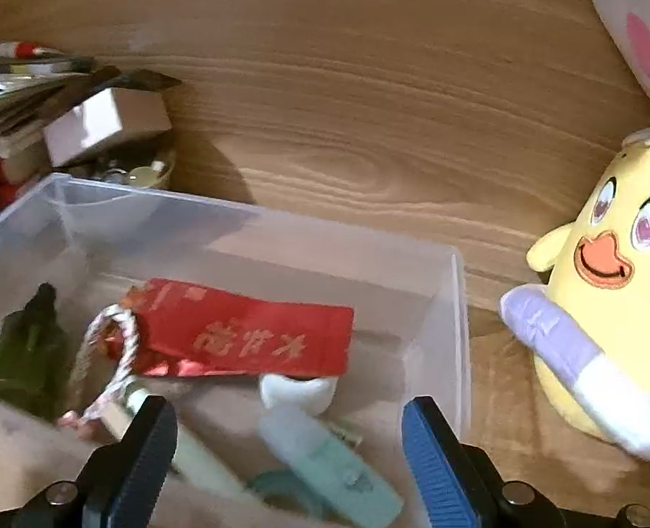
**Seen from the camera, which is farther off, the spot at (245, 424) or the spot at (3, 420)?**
My answer is the spot at (245, 424).

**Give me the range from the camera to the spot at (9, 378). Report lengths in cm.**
16.6cm, roughly.

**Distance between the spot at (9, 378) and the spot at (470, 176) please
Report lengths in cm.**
That's roughly 30.8cm.

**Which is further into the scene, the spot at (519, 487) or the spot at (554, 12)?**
The spot at (554, 12).

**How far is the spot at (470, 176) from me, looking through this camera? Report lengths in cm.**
It's 30.1cm away.

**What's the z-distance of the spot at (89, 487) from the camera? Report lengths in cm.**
About 6.6cm.

